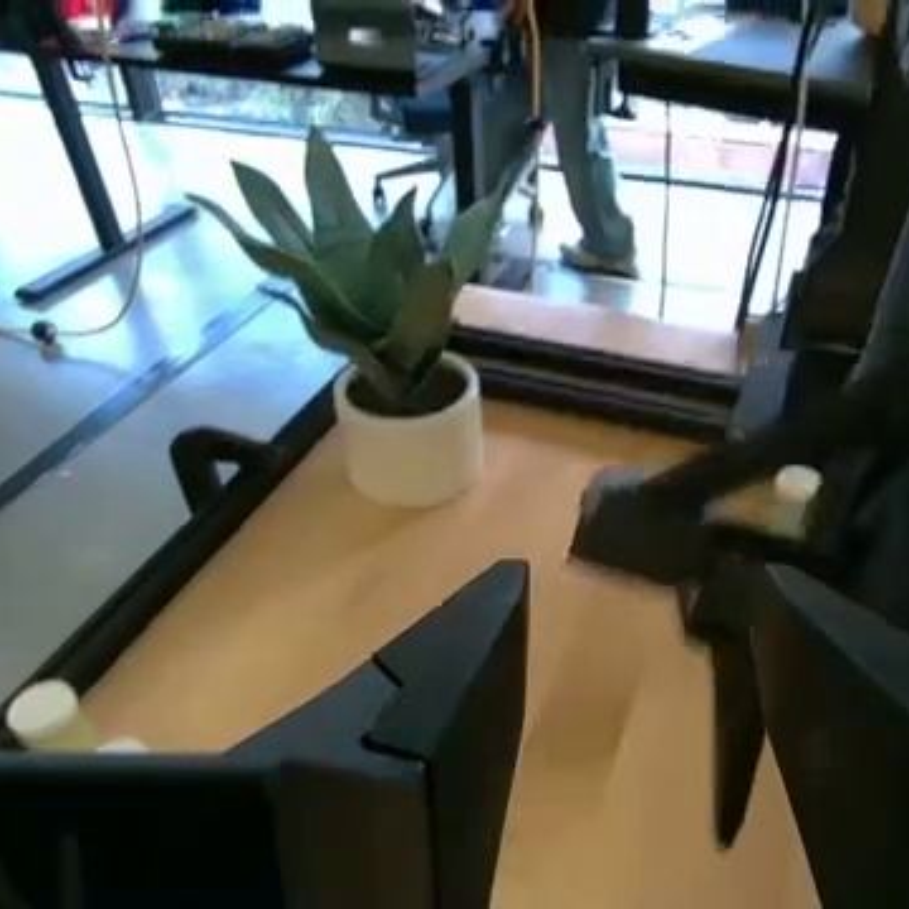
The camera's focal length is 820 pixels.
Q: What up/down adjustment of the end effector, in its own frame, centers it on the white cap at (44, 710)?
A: down by 181 mm
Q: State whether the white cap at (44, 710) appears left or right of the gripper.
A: left
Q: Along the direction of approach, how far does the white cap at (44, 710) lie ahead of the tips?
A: 217 mm
